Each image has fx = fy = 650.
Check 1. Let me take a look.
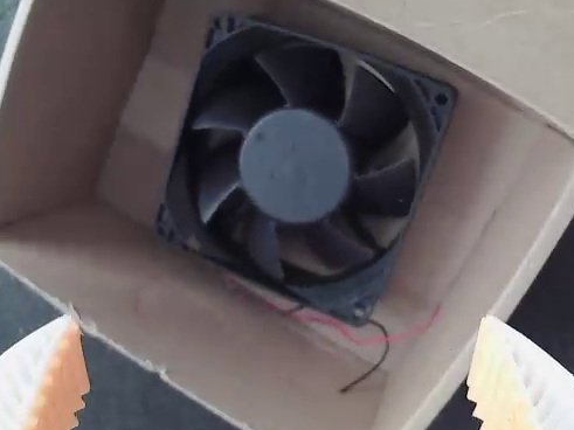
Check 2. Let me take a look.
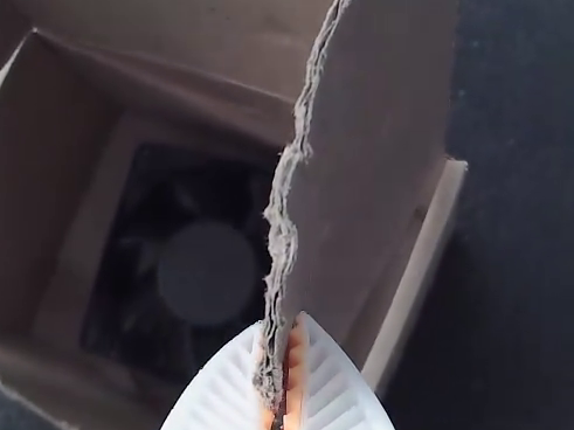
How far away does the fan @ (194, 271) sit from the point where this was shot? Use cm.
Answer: 27.4
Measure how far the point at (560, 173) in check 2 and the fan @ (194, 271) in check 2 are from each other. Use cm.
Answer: 16.7
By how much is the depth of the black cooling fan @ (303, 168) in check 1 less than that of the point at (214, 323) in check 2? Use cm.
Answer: 4.0
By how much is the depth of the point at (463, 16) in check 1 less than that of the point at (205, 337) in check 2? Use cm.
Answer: 13.2
